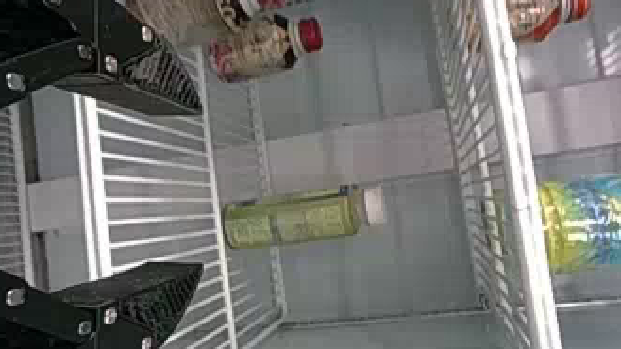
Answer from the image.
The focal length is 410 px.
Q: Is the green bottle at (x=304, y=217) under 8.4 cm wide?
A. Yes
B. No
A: A
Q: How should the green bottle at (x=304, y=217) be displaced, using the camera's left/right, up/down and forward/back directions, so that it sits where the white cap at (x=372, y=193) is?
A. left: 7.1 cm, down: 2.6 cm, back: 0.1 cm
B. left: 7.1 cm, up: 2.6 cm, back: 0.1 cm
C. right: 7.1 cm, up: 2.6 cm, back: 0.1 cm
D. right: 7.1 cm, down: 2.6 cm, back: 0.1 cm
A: C
